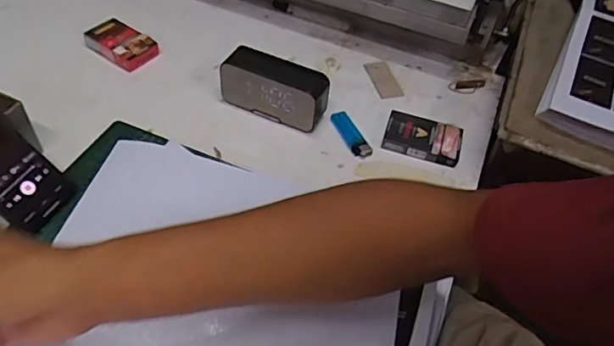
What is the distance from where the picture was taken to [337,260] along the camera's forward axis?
35.3 cm

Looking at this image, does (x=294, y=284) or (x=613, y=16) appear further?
(x=613, y=16)

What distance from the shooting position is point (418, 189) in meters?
0.376

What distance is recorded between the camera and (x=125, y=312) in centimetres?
33.0

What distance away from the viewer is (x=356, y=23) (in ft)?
2.776

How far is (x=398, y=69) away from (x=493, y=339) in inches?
16.38

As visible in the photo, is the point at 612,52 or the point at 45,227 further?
the point at 612,52

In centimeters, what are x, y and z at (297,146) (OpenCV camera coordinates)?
(-1.3, -3.5, 67.8)

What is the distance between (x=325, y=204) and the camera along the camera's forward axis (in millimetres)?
352

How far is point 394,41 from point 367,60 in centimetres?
6.4

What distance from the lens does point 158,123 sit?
0.674m

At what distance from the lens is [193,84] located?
75.7 cm

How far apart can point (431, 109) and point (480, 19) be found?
170 millimetres

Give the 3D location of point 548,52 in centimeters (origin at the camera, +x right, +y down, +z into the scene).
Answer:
(34.0, -17.0, 72.7)

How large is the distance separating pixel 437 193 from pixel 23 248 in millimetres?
279

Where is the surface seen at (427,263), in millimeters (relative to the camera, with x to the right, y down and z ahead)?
(83, 63, 358)

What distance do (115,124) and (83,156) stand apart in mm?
67

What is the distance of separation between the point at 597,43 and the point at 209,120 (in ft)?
1.724

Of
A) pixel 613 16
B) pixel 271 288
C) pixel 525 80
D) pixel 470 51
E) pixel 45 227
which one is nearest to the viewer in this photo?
pixel 271 288

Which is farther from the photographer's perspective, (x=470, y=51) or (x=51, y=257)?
(x=470, y=51)

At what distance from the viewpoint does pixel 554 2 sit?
2.669 feet

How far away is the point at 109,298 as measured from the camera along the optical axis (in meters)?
0.321

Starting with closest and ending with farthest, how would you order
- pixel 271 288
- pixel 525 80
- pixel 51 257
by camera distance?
pixel 51 257 → pixel 271 288 → pixel 525 80
